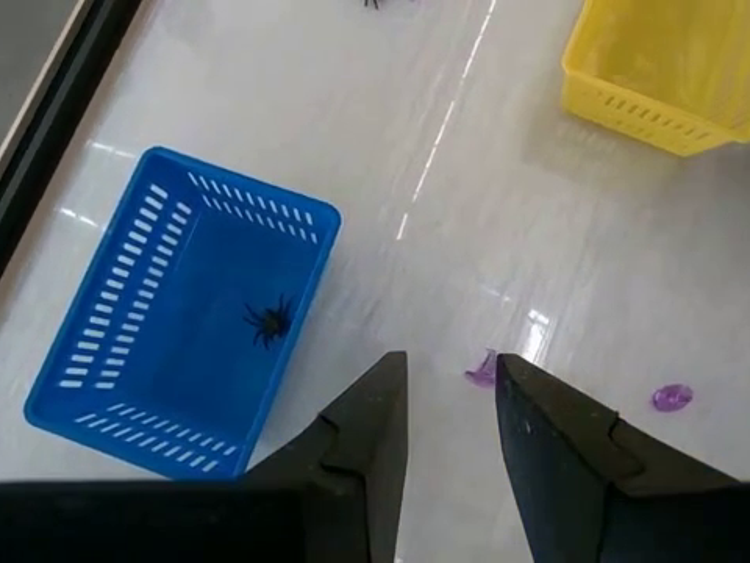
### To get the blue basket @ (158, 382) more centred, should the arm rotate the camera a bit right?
No

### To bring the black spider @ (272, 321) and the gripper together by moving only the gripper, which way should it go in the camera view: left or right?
Left

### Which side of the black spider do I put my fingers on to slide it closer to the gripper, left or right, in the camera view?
Left

